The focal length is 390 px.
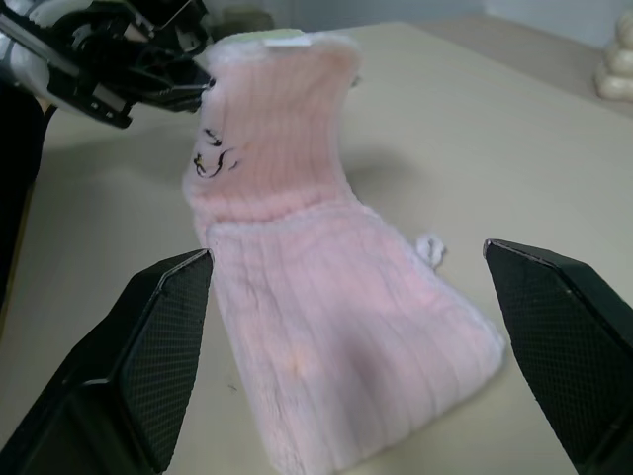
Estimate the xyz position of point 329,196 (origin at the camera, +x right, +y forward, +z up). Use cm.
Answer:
(1.3, 29.6, 3.0)

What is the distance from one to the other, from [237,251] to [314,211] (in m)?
0.064

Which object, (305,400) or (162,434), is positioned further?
(305,400)

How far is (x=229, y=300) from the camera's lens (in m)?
0.239

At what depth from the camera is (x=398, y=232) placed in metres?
0.271

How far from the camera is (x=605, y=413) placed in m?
0.061

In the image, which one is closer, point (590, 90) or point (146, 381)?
point (146, 381)

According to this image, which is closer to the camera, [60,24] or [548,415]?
[548,415]

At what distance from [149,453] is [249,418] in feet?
0.447

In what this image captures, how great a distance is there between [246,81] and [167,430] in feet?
0.612

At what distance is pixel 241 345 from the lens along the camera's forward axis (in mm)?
217

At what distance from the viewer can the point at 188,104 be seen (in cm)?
20.7

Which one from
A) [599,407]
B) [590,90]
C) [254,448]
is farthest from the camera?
[590,90]

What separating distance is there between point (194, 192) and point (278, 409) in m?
0.149

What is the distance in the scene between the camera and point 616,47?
462 mm

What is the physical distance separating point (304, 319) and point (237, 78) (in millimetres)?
137

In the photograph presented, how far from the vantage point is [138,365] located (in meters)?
0.060

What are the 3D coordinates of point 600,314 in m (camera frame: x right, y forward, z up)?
(0.046, 0.062, -0.013)

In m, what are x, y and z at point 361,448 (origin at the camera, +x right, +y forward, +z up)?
(0.022, 0.174, -0.095)

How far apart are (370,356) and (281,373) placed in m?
0.047

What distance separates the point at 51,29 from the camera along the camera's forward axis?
0.699 feet

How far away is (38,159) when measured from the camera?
0.382m

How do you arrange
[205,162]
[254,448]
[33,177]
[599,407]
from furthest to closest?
[33,177]
[205,162]
[254,448]
[599,407]
